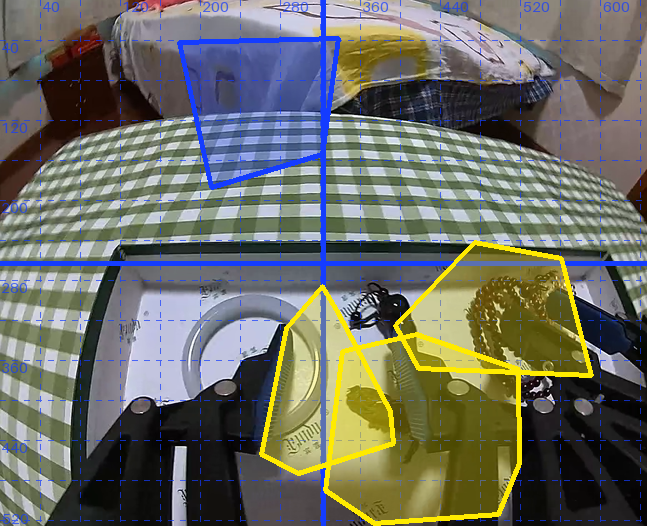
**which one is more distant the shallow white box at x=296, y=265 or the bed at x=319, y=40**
bed

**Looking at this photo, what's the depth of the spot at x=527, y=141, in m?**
1.220

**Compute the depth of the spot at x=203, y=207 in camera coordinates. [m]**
0.196

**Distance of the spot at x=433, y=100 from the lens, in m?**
0.422

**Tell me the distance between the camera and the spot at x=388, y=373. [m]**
0.131

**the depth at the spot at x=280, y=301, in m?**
0.140

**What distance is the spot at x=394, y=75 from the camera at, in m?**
0.355

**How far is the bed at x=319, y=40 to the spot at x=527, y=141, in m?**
1.536

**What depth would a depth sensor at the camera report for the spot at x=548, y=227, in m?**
0.211

